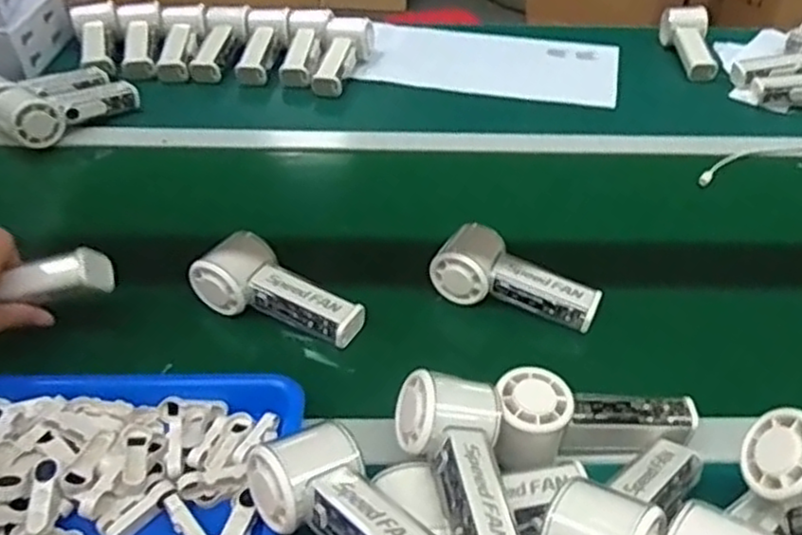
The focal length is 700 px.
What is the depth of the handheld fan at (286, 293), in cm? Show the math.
Opposite edges: (206, 253), (346, 347)
True span ≈ 15.0 cm
Span in the image = √((346 − 206)² + (347 − 253)²) = 169 px
Distance = focal length × true span / span in the image = 700 × 15.0 / 169 = 62.1 cm
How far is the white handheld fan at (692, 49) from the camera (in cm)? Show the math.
Opposite edges: (692, 5), (692, 82)
True span ≈ 11.6 cm
Span in the image = 82 − 5 = 77 px
Distance = focal length × true span / span in the image = 700 × 11.6 / 77 = 105.5 cm
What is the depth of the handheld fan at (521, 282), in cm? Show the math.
Opposite edges: (440, 247), (587, 331)
True span ≈ 15.8 cm
Span in the image = √((587 − 440)² + (331 − 247)²) = 169 px
Distance = focal length × true span / span in the image = 700 × 15.8 / 169 = 65.4 cm
